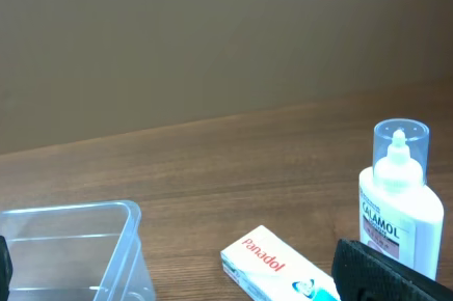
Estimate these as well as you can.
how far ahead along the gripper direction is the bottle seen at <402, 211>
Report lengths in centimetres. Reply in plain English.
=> Close to 10.0 cm.
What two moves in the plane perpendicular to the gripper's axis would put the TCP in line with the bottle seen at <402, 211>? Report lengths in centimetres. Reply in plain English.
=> The alignment correction needed for the bottle seen at <402, 211> in the gripper's own frame is 14.0 cm to the right and 6.3 cm down.
